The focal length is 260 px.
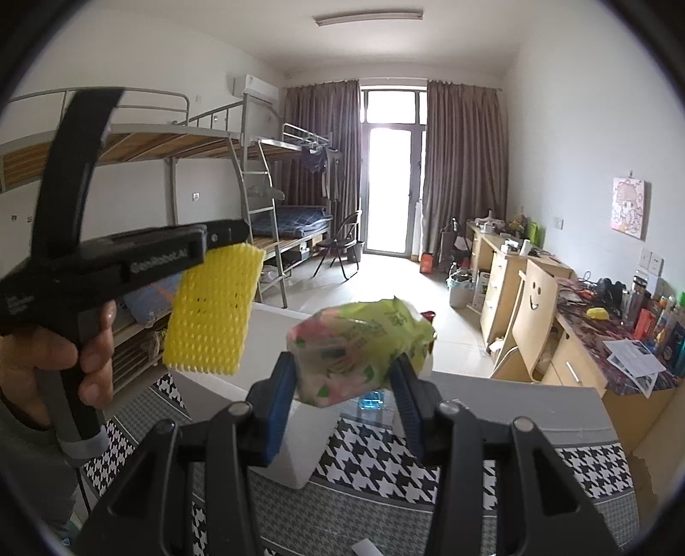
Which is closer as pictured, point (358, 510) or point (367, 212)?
point (358, 510)

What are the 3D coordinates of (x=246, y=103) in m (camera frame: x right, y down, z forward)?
(-0.748, -1.470, 1.551)

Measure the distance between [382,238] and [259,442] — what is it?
4.001 m

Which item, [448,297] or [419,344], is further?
[448,297]

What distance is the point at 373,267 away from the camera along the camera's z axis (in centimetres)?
341.6

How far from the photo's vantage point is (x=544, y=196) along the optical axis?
1778 mm

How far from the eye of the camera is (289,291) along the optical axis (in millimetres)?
2667

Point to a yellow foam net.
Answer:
(214, 308)

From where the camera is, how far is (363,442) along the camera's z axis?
344 mm

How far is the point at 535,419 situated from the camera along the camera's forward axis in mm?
340

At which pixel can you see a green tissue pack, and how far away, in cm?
(360, 347), 11.5 cm

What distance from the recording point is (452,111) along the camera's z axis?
274.9 centimetres

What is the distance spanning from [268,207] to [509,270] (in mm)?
1890

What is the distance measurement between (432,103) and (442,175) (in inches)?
42.56

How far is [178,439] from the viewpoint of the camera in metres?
0.060

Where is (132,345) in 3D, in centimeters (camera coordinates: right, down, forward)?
(-148.0, 37.6, 137.5)

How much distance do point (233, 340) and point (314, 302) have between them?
7.501ft

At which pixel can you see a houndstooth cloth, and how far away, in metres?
(385, 453), 0.323 metres

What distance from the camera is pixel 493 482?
0.251m

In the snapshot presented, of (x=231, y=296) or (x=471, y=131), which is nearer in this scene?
(x=231, y=296)
